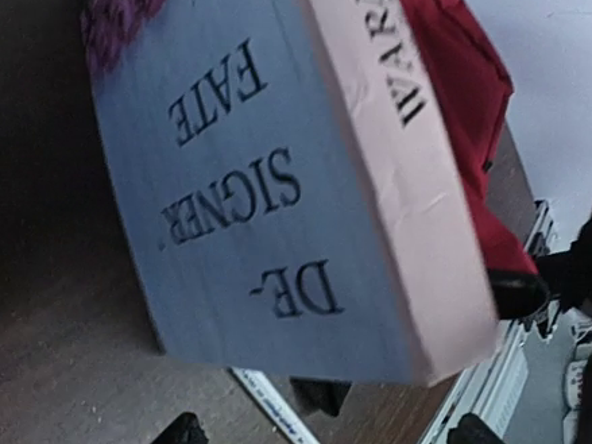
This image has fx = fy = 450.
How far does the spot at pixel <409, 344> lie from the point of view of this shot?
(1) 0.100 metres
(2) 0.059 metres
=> (1) 0.100 metres
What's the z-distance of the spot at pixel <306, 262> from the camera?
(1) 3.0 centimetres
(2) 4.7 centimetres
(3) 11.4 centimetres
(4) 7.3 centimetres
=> (3) 11.4 centimetres
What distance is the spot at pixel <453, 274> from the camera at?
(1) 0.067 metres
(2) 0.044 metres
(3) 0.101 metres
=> (3) 0.101 metres
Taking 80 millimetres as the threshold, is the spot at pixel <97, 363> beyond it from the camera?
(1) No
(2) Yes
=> (2) Yes
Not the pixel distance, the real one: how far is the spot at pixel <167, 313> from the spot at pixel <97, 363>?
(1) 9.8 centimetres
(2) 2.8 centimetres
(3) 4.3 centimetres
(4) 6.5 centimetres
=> (3) 4.3 centimetres
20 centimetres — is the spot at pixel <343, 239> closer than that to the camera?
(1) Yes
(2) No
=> (1) Yes
